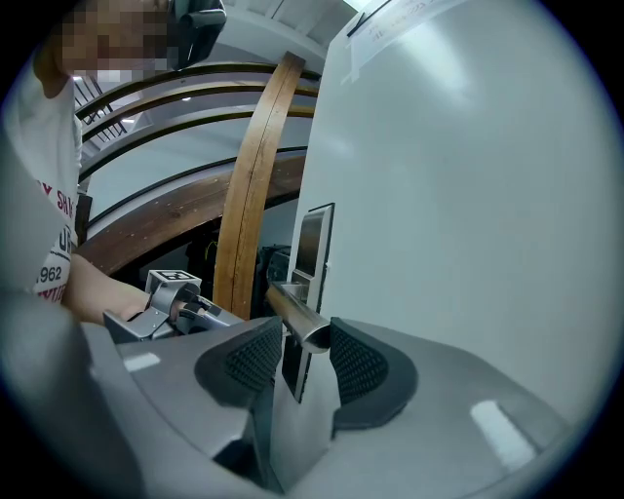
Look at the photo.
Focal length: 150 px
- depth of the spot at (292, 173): 79 centimetres
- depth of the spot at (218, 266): 49 centimetres
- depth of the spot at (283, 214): 206 centimetres
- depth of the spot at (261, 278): 122 centimetres
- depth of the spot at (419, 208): 10 centimetres
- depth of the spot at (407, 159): 11 centimetres
